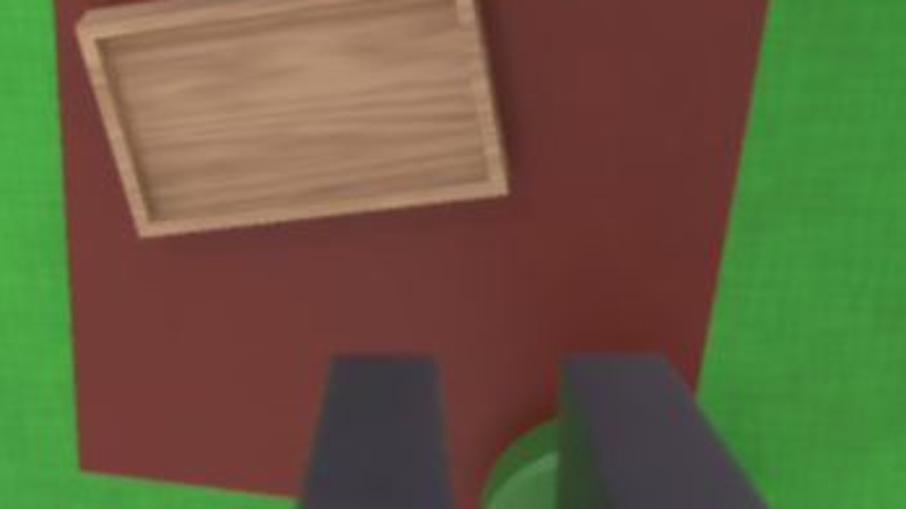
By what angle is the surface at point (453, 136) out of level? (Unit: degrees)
0
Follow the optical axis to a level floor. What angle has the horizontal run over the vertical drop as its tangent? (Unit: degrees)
31
